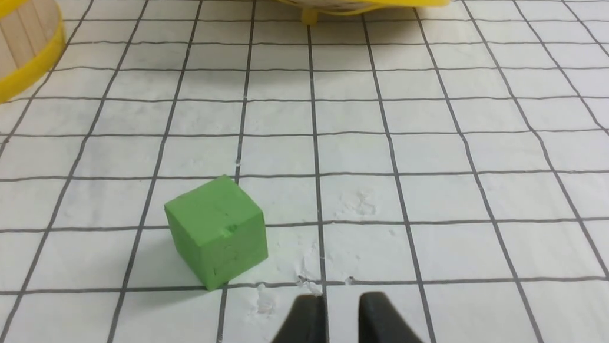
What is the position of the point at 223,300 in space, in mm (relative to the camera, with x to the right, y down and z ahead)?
(-36, 57, 234)

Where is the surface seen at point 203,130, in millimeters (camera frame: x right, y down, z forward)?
(-62, -25, 327)

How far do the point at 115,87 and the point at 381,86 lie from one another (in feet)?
0.59

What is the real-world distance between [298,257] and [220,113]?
12.7 centimetres

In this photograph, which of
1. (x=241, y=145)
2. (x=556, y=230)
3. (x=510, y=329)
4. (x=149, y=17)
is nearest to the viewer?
(x=510, y=329)

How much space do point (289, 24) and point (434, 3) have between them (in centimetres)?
11.7

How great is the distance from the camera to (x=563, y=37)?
418 mm

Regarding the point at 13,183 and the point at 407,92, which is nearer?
the point at 13,183

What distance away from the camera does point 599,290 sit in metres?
0.24

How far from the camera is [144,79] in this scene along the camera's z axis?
36.8 cm

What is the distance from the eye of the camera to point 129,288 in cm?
24.0

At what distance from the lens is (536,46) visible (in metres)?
0.41

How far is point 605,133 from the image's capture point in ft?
1.07

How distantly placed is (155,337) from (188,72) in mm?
208

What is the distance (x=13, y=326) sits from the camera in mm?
225

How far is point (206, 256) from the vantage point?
221mm

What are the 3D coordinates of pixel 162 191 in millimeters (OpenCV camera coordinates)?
(-76, 11, 286)

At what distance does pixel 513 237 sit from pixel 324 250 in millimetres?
94

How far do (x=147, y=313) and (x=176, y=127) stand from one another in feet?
0.44

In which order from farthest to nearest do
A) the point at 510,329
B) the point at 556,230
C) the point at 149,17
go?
the point at 149,17 → the point at 556,230 → the point at 510,329

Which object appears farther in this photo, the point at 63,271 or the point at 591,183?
the point at 591,183

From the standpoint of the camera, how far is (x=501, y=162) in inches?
12.04
